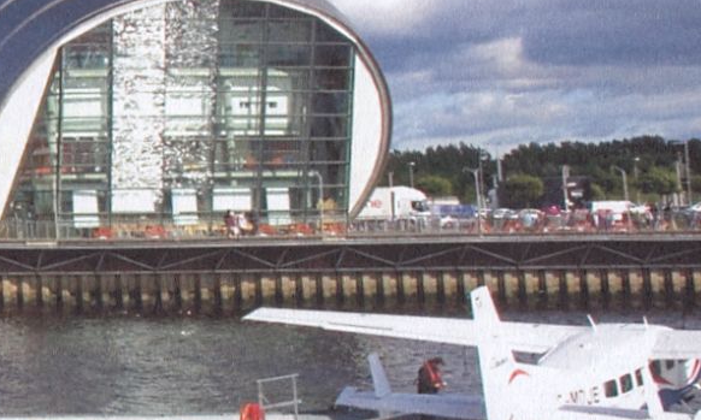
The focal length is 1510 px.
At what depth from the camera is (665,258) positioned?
70250mm

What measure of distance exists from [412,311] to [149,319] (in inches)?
447

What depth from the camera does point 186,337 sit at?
56.1 metres

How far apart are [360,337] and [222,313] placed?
11.7m

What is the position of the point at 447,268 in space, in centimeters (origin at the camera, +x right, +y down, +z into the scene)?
(450, 274, 7009)

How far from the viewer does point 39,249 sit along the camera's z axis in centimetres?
6978

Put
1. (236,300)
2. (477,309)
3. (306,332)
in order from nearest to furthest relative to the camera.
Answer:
(477,309), (306,332), (236,300)

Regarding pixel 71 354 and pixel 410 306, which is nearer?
pixel 71 354

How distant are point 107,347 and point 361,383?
43.8ft

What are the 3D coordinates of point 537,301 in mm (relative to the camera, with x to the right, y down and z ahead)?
(8531, 4175, 68949)

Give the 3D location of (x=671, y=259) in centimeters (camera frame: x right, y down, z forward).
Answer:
(1486, 229, 7032)

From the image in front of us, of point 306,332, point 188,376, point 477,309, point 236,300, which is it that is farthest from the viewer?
point 236,300

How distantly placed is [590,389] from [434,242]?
43.3 meters

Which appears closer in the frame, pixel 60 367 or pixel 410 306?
pixel 60 367

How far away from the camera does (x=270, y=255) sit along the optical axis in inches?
2788

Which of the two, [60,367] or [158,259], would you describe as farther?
[158,259]

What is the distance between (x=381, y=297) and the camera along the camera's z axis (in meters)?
69.4

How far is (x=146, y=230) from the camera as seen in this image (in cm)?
7687

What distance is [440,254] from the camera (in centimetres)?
7109

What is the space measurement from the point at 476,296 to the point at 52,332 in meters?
34.6

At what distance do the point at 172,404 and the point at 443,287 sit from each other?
1249 inches

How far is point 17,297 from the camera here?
68714 mm

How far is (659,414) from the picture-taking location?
27.5 metres
